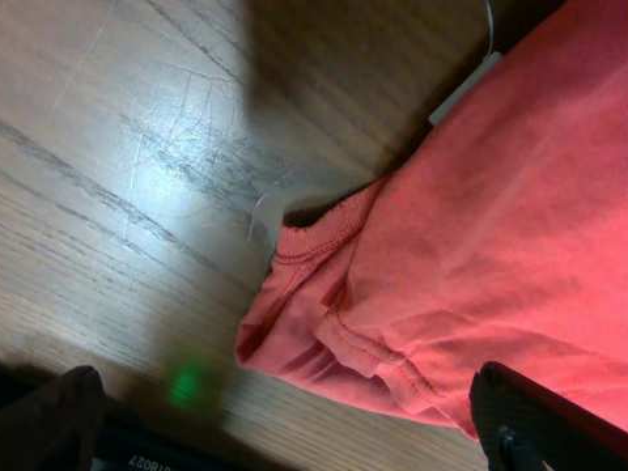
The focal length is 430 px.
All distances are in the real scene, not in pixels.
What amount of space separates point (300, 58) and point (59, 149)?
101 millimetres

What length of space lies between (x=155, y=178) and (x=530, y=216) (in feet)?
0.476

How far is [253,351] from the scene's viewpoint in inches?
7.65

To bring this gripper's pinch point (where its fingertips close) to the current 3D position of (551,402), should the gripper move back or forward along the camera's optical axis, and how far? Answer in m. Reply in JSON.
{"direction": "back", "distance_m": 0.018}

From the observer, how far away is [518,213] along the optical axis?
16.0cm

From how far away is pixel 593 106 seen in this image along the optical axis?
0.134 m

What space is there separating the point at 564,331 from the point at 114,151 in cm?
20.5

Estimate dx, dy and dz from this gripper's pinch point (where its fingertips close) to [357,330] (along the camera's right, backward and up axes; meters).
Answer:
(0.025, -0.086, -0.006)

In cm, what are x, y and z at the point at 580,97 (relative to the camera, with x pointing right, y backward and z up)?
(7.9, -13.1, 4.1)

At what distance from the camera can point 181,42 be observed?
14.4cm

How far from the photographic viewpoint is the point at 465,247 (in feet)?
0.526

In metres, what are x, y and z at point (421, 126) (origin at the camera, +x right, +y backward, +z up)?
(0.041, -0.165, 0.042)

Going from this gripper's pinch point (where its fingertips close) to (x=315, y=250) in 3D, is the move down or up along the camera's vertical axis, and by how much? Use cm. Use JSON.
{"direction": "up", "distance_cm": 2.8}

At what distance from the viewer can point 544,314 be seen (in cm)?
18.5

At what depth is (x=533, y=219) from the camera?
0.526 feet

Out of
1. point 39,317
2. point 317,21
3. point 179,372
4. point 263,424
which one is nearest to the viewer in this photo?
point 317,21

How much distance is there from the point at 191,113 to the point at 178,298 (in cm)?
9.1

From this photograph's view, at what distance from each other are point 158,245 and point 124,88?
0.223 feet

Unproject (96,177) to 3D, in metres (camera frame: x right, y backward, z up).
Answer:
(-0.089, -0.168, 0.024)

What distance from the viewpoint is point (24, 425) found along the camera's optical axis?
0.064m

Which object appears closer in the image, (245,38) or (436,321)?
(245,38)

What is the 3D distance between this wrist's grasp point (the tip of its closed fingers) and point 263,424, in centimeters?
18.0

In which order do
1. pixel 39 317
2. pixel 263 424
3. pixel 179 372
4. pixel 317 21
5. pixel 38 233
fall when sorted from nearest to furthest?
pixel 317 21 → pixel 38 233 → pixel 39 317 → pixel 179 372 → pixel 263 424

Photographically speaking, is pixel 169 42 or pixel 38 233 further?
pixel 38 233

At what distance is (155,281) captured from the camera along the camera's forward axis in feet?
0.645

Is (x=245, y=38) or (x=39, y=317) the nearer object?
(x=245, y=38)

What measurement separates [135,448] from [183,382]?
5.1 centimetres
